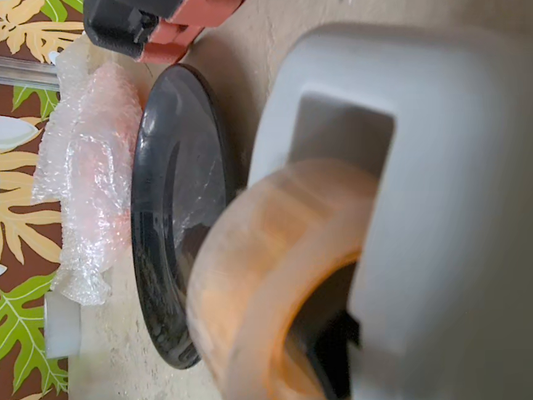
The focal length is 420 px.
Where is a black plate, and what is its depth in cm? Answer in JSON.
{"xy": [183, 166], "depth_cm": 23.8}
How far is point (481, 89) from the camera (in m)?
0.048
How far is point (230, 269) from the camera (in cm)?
6.7
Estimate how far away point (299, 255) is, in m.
0.061
